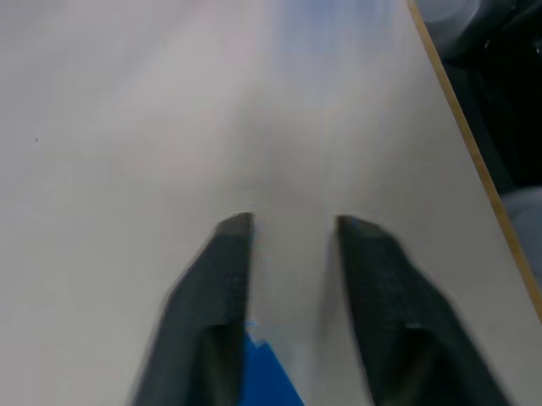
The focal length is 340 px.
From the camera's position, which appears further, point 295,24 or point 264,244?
point 295,24

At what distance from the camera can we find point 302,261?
99mm

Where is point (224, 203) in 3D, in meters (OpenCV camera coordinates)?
(-0.015, 0.000, 0.108)

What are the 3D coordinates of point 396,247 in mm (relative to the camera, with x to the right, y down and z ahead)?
(33, 11, 87)

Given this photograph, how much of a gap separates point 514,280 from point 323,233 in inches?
2.21

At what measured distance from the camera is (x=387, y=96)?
0.12 metres

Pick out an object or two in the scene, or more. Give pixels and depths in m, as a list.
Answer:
- blue block (268,377): 0.089 m

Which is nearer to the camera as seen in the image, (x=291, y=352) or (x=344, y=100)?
(x=291, y=352)

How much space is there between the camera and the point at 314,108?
4.76 inches

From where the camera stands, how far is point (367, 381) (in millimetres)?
83

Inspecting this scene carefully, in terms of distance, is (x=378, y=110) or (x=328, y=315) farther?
(x=378, y=110)

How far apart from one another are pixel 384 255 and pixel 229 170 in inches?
2.23

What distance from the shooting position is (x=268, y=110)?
12.1 cm

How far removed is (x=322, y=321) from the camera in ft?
0.30

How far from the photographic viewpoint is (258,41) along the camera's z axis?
13.2cm

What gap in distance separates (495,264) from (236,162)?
0.09m

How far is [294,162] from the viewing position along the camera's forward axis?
11.3 cm

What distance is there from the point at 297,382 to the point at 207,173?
69 millimetres
